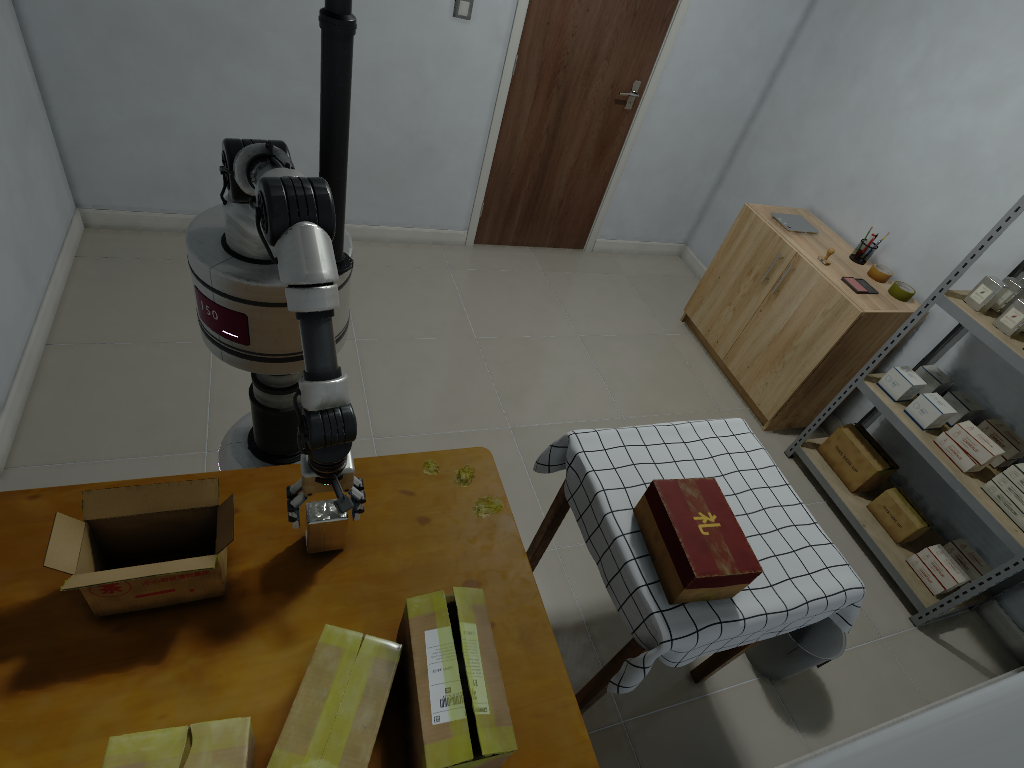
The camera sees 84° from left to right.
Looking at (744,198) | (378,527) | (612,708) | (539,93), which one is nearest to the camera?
(378,527)

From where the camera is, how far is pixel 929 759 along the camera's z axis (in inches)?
4.32

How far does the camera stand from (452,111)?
289.8 cm

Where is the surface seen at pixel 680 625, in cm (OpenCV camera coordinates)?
(35.9, 51.5, 120.3)

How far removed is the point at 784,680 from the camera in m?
2.003

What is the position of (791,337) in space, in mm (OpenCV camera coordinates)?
(1354, -225, 2733)

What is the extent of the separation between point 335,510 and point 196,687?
349 millimetres

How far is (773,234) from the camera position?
2.803 m

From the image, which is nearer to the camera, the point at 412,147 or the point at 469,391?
the point at 469,391

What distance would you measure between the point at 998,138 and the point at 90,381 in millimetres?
3733

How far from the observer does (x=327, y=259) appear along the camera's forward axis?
2.708 feet

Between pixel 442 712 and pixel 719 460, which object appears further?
pixel 719 460

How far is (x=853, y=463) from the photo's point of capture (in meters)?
2.610

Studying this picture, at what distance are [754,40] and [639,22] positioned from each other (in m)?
0.736

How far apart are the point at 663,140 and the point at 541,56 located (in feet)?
3.161

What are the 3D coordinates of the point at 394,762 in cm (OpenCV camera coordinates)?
(-19.2, 61.8, 92.2)

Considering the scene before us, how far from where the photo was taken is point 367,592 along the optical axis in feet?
3.625

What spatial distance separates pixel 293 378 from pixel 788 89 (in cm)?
321.5

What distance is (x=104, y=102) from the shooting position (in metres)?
2.431

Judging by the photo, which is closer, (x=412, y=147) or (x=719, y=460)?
(x=719, y=460)

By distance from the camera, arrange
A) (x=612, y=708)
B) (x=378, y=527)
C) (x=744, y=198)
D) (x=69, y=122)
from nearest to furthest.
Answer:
(x=378, y=527)
(x=612, y=708)
(x=69, y=122)
(x=744, y=198)

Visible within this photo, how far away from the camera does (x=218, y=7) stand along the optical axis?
2313 millimetres

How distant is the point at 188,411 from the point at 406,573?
4.857 feet
